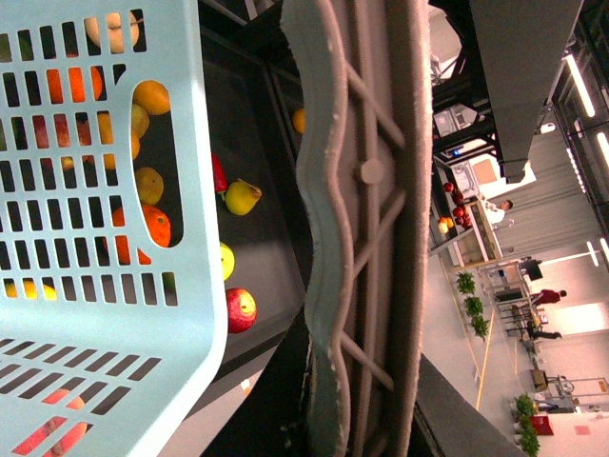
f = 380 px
When pixel [214, 307] and pixel [360, 35] are compared by distance to the camera, the closer is pixel [360, 35].
Looking at pixel [91, 177] and pixel [182, 34], what sits nearer the lens is pixel [182, 34].
Pixel [421, 413] has a depth from the camera of 7 centimeters.
Of pixel [57, 207] and pixel [103, 385], the one in front from the camera's view is pixel [103, 385].
The estimated distance from pixel [91, 177] to pixel [57, 207] is 4 centimeters.
